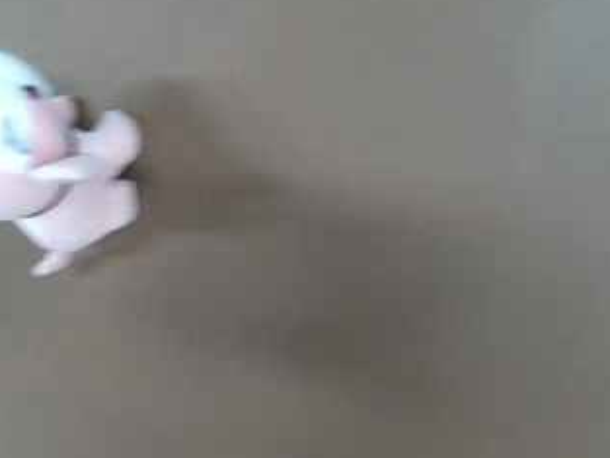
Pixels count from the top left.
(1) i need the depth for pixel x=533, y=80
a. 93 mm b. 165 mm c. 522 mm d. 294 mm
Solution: c
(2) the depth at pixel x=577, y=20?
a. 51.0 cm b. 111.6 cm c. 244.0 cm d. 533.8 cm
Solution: a
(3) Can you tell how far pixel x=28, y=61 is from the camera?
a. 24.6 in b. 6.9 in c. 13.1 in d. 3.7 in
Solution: a
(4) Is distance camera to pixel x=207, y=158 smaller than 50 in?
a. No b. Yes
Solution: b
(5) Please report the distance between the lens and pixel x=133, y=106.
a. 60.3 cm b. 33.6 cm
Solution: a
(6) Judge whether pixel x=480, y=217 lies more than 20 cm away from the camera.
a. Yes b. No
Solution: a
